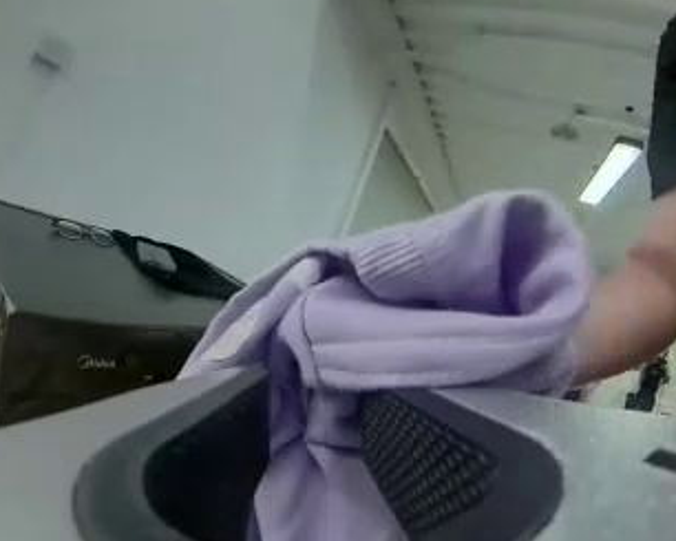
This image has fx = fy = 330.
(1) The point at (144, 327) is how far from the point at (361, 16)?
1) 4.4ft
2) 6.8ft
Solution: 2
(2) The point at (277, 9) is how far from the point at (27, 398)?
1) 1.7ft
2) 2.9ft
3) 5.1ft
Solution: 3
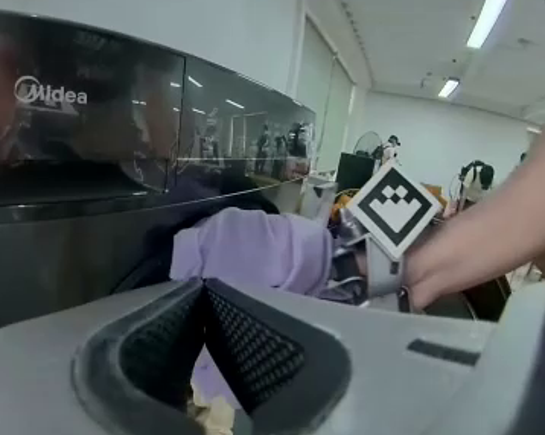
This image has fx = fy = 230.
(3) The point at (157, 143) is how far from the point at (358, 228)?
1) 1.0ft
2) 0.7ft
Solution: 2
(4) The point at (309, 75) is how far from the point at (181, 49)?
1) 15.0ft
2) 6.8ft
Solution: 2
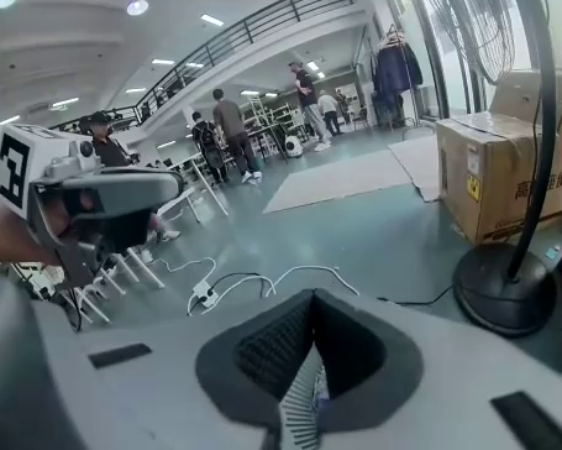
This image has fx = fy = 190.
(5) The point at (367, 157) is how far from the point at (156, 305)?
1) 34.0ft
2) 7.9ft
3) 70.6ft
4) 16.3ft
Solution: 2
(6) The point at (455, 226) is how far from the point at (176, 240)?
1) 13.4ft
2) 8.1ft
Solution: 2
